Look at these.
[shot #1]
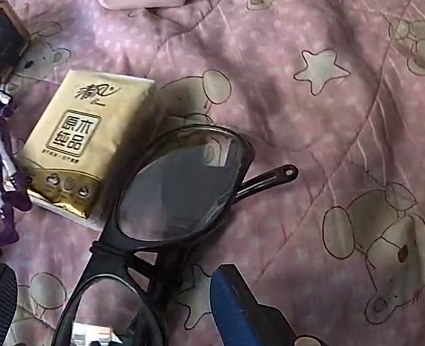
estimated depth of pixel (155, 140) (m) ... 0.18
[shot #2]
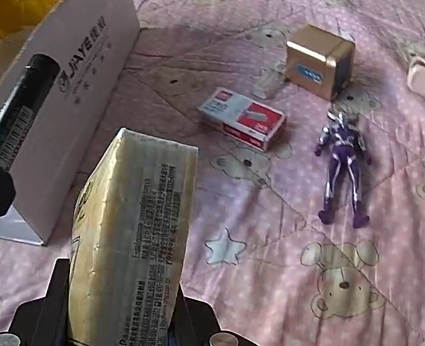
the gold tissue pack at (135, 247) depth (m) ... 0.09
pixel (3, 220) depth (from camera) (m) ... 0.25
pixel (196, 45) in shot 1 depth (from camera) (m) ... 0.21
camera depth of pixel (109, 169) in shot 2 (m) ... 0.09
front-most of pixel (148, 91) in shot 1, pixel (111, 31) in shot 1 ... pixel (148, 91) in shot 1
